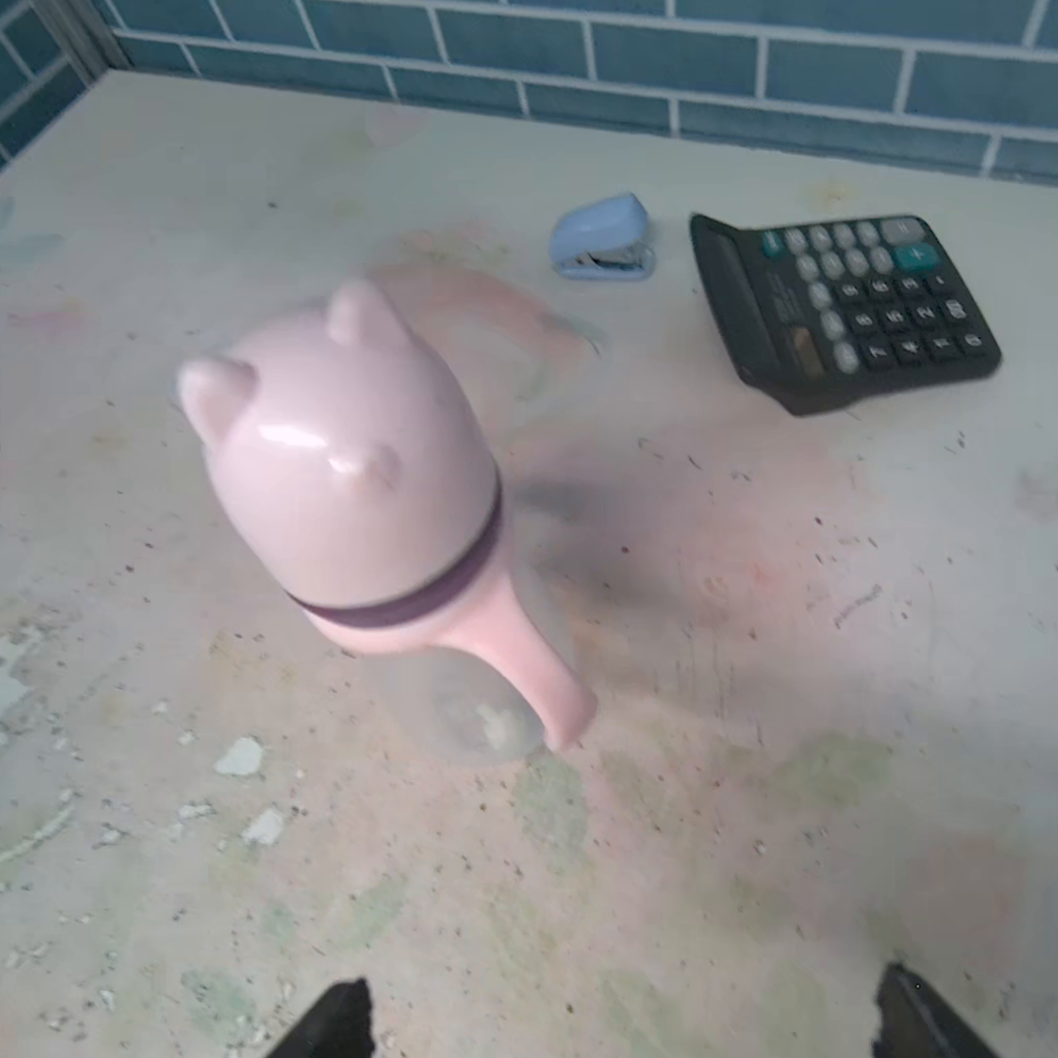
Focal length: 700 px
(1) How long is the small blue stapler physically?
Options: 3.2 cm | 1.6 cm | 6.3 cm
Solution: 6.3 cm
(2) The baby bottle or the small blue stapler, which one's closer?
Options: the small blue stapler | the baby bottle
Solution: the baby bottle
